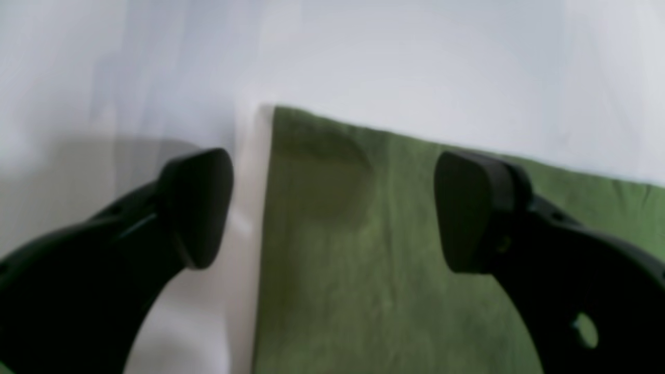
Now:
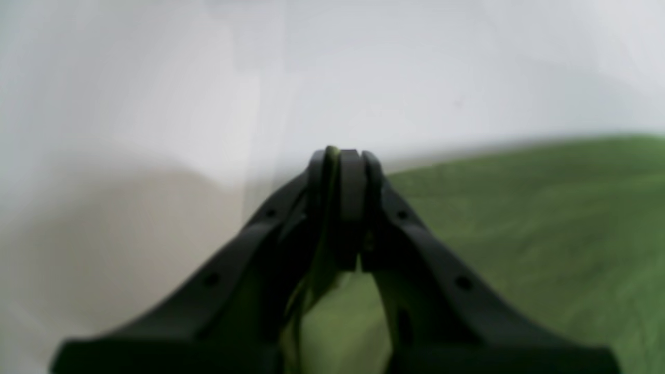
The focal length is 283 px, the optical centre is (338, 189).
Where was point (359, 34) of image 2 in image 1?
[462, 54]
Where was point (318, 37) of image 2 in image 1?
[420, 46]
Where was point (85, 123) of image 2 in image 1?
[113, 72]
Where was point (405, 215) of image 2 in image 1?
on the gripper
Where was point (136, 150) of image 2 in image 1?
[179, 127]
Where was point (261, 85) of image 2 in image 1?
[349, 84]
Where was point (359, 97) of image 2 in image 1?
[453, 126]
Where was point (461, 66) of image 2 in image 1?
[552, 118]
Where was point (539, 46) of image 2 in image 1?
[617, 116]
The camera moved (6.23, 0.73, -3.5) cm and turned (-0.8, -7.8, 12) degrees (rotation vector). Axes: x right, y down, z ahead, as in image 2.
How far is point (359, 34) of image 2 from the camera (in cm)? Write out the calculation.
Match in image 1: (462, 54)
Lens distortion: small
With the camera's turn undone = (462, 54) rotated by (0.8, 7.8, -12) degrees = (477, 11)
Disparity in x = 477 - 359 = 118 px
Pixels from centre = 477 - 338 = 139 px
Depth = (focal length * move right - pixels from centre * move ahead) / disparity = (283 * 6.23 - 139 * (-3.5)) / 118 = (1763.09 - (-486.5)) / 118 = 2249.59 / 118 = 19.1 cm
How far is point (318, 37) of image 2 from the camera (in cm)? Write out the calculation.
Match in image 1: (420, 46)
Lens distortion: small
With the camera's turn undone = (420, 46) rotated by (0.8, 7.8, -12) degrees = (430, 16)
Disparity in x = 430 - 318 = 112 px
Pixels from centre = 430 - 338 = 92 px
Depth = (focal length * move right - pixels from centre * move ahead) / disparity = (283 * 6.23 - 92 * (-3.5)) / 112 = (1763.09 - (-322)) / 112 = 2085.09 / 112 = 18.6 cm
